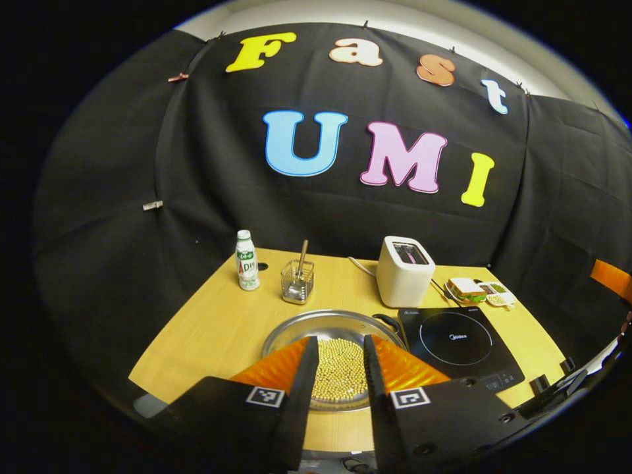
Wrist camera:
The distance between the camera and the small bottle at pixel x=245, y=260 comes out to 22.6 in.
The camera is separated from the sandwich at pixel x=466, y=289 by 21.0 in.
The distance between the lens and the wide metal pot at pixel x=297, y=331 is 16.5 in.
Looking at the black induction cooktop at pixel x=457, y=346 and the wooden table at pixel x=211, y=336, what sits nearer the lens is the black induction cooktop.
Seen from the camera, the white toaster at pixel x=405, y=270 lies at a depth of 19.8 in.
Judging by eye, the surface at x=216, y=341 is 16.2 in from the camera.
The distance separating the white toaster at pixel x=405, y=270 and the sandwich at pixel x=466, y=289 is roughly 10.4 in.
